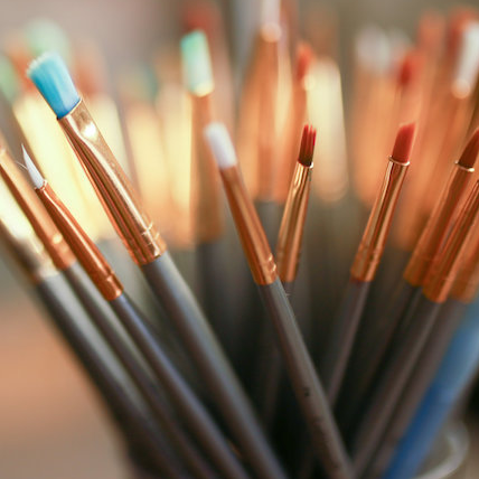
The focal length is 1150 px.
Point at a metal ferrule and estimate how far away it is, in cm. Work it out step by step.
Pixel: (112, 186)
Opposite edges: (71, 111), (153, 260)
Apparent size = √((153 − 71)² + (260 − 111)²) = 170 px
Actual size ≈ 3.5 cm
Depth = focal length × actual size ÷ apparent size = 1150 × 3.5 ÷ 170 = 23.7 cm
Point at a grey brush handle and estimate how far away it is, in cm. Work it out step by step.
Pixel: (394, 378)
Opposite edges: (355, 466), (429, 299)
Apparent size = √((429 − 355)² + (466 − 299)²) = 183 px
Actual size ≈ 3.9 cm
Depth = focal length × actual size ÷ apparent size = 1150 × 3.9 ÷ 183 = 24.5 cm
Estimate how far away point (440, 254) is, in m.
0.237
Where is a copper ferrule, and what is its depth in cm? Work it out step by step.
Pixel: (261, 112)
Opposite edges: (257, 197), (265, 25)
Apparent size = √((265 − 257)² + (197 − 25)²) = 172 px
Actual size ≈ 4.1 cm
Depth = focal length × actual size ÷ apparent size = 1150 × 4.1 ÷ 172 = 27.4 cm
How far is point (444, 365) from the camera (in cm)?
25.6
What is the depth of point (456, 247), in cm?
23.3
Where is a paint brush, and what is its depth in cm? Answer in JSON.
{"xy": [423, 312], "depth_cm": 24.1}
